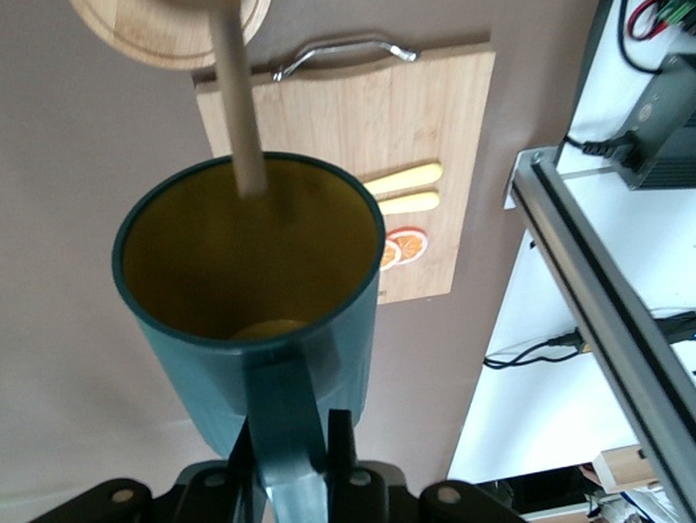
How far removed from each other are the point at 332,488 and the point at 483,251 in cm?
55.2

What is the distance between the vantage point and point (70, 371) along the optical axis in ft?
2.258

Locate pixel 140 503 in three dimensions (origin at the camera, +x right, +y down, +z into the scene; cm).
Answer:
(-4.4, 5.2, 10.8)

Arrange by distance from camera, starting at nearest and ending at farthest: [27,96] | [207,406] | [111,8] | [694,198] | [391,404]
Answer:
[207,406]
[111,8]
[27,96]
[694,198]
[391,404]

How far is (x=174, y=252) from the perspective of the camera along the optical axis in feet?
0.617

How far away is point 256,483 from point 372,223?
0.083 meters

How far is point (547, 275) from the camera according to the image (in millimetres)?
707

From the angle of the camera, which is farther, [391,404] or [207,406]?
[391,404]

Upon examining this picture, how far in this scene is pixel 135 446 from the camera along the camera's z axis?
2.979 feet

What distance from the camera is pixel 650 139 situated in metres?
0.497

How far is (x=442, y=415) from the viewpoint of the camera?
103.6 centimetres

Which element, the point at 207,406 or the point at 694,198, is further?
the point at 694,198

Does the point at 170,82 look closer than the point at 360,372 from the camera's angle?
No

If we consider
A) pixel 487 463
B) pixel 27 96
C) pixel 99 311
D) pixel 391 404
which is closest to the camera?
pixel 27 96

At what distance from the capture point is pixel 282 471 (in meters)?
0.129

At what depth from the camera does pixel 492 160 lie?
1.711 feet

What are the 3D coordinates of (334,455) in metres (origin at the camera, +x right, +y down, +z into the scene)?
(-0.004, 0.049, 0.131)

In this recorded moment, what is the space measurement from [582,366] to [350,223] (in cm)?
92.4

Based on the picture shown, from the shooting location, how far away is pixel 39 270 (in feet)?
1.741

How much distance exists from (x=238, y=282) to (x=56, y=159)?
0.313 metres

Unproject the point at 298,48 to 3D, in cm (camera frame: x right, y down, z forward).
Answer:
(-3.9, -16.5, 39.8)

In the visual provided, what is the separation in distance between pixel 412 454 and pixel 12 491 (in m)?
0.831

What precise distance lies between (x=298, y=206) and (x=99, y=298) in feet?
1.560
